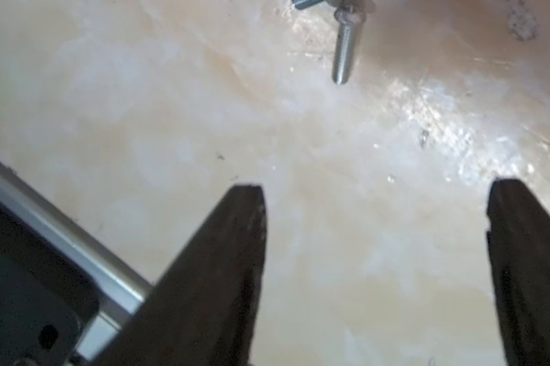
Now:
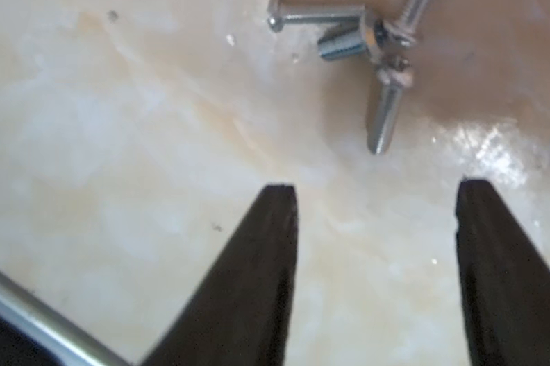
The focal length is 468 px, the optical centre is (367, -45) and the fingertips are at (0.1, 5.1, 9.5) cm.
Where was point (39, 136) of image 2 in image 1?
[85, 84]
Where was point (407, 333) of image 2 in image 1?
[374, 247]
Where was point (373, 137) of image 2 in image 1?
[336, 71]
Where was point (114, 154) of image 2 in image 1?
[141, 96]
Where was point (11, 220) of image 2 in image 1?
[61, 157]
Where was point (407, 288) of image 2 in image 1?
[372, 205]
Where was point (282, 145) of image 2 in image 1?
[269, 83]
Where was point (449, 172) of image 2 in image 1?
[398, 100]
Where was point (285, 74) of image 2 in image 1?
[269, 23]
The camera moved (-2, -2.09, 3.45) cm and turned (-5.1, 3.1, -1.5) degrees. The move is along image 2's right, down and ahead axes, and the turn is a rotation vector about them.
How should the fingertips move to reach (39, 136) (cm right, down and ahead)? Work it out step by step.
Match in image 1: (85, 84)
Lens distortion: small
Corrected for the turn = (85, 84) rotated by (5.1, -3.1, 1.5) degrees = (53, 36)
Shift in y = 36 − 136 = -100 px
Pixels from centre = 36 − (-45) = 81 px
Depth = (focal length × move down − pixels from centre × move ahead) / shift = (468 × (-2.09) − 81 × 3.45) / (-100) = (-978.12 − 279.45) / (-100) = -1257.57 / (-100) = 12.6 cm
Right of the camera ≈ -8.9 cm
Down from the camera ≈ 4.6 cm
From the fingertips = (right, down, depth) − fingertips = (-8.9, 4.6, 12.6) − (0.1, 5.1, 9.5) = (-9.0, -0.5, 3.1) cm
Between the fingers? no
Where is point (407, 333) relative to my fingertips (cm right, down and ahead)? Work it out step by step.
Match in image 1: (374, 247)
Lens distortion: small
Corrected for the turn = (374, 247) rotated by (5.1, -3.1, 1.5) degrees = (342, 192)
Shift in y = 192 − 333 = -141 px
Pixels from centre = 192 − (-45) = 237 px
Depth = (focal length × move down − pixels from centre × move ahead) / shift = (468 × (-2.09) − 237 × 3.45) / (-141) = (-978.12 − 817.65) / (-141) = -1795.77 / (-141) = 12.7 cm
Right of the camera ≈ 1.1 cm
Down from the camera ≈ 9.6 cm
From the fingertips = (right, down, depth) − fingertips = (1.1, 9.6, 12.7) − (0.1, 5.1, 9.5) = (1.0, 4.5, 3.2) cm
Between the fingers? no
